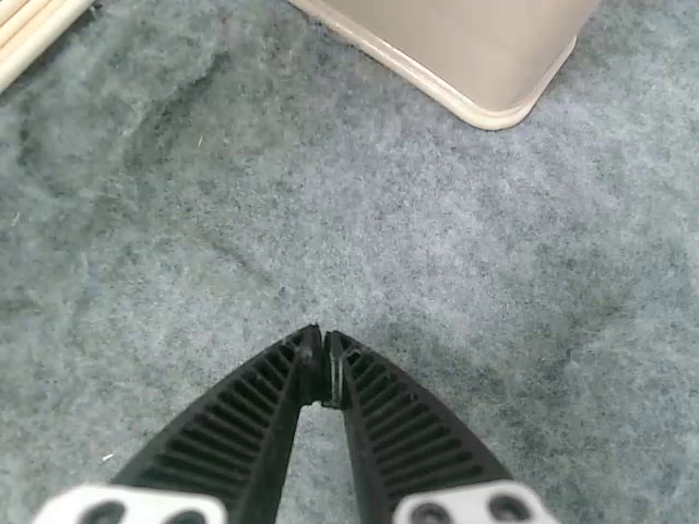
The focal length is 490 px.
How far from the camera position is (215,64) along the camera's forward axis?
7.16 inches

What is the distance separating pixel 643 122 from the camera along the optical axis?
198 millimetres

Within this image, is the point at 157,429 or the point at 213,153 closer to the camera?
the point at 157,429

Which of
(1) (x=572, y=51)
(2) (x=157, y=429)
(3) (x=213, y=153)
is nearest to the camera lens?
(2) (x=157, y=429)

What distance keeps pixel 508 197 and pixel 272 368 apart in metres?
0.114

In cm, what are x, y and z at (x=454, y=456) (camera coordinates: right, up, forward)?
(1.6, -3.4, 8.7)

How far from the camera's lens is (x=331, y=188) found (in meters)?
0.174

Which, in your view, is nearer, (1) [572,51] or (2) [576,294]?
(2) [576,294]

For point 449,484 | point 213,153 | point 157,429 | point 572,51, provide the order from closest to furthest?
point 449,484, point 157,429, point 213,153, point 572,51

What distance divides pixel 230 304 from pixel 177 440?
0.072m

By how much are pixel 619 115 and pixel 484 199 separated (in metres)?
0.070

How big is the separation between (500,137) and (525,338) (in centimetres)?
7.7

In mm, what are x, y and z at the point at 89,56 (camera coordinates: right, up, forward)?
(-97, 74, 176)

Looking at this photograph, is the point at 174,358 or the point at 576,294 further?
the point at 576,294

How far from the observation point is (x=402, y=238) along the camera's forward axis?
0.565 feet

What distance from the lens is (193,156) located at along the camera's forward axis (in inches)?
6.71

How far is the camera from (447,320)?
16.5cm

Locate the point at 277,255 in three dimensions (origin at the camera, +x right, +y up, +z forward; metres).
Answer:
(-0.028, 0.002, 0.164)

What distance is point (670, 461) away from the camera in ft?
0.520

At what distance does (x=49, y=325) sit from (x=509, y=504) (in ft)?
0.452

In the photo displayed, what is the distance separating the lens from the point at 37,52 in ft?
0.550

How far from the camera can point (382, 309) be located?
0.164 meters

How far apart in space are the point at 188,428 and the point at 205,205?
92 mm
